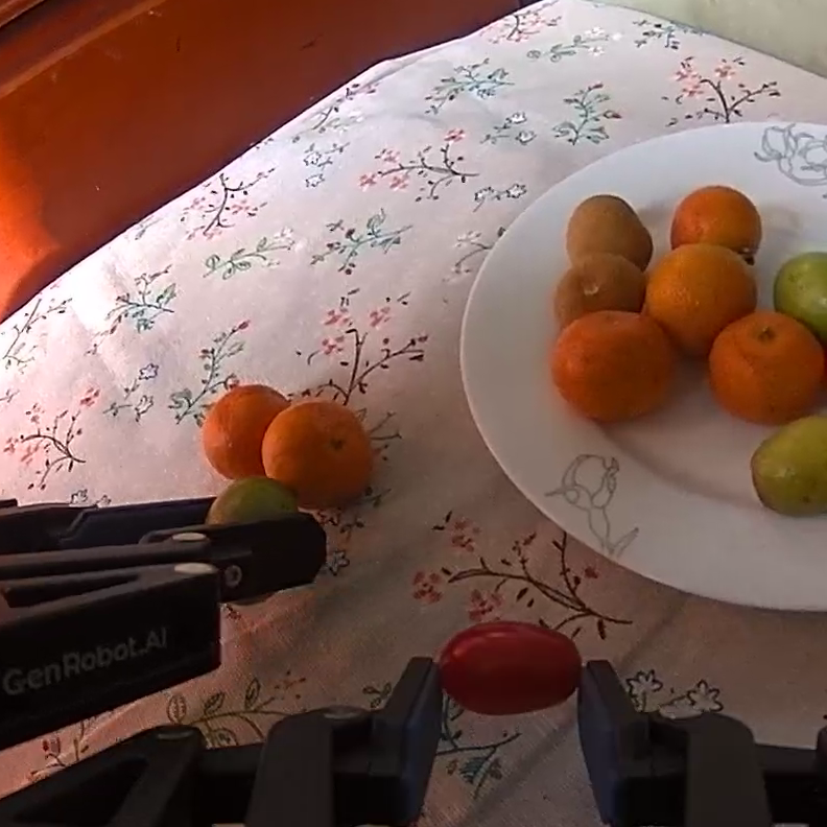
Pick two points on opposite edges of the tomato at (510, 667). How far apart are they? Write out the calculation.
Actual span ≈ 1.7 cm
Edge pixels: (510, 621), (510, 714)
Span in pixels = 714 - 621 = 93 px
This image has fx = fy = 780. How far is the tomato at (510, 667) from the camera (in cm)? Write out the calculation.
Depth = focal length × actual span / span in pixels = 780 × 1.7 / 93 = 14.3 cm
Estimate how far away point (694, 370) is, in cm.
22.1
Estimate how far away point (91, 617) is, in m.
0.111
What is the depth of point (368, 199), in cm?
32.9
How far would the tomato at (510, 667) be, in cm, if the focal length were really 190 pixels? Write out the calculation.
Depth = focal length × actual span / span in pixels = 190 × 1.7 / 93 = 3.5 cm
